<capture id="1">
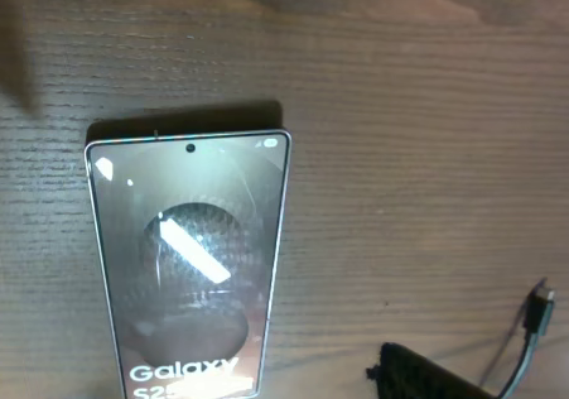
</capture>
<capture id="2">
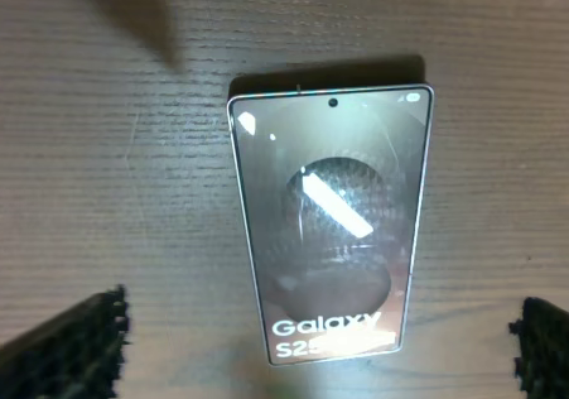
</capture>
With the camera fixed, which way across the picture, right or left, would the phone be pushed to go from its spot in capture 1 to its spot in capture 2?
Right.
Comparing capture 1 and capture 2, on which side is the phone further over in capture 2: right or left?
Right.
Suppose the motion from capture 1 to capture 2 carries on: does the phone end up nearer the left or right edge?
Right.
